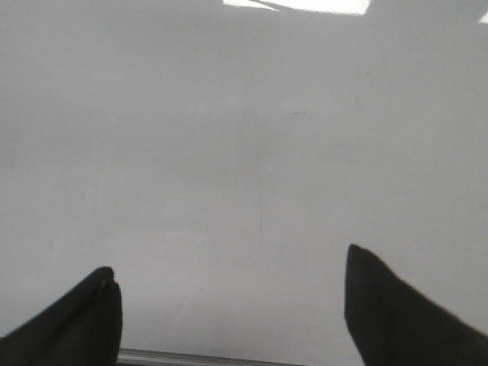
I need to know whether the blank board at pixel (x=238, y=145) is less than 19 in from the hand's fingertips. (Y/N)
Y.
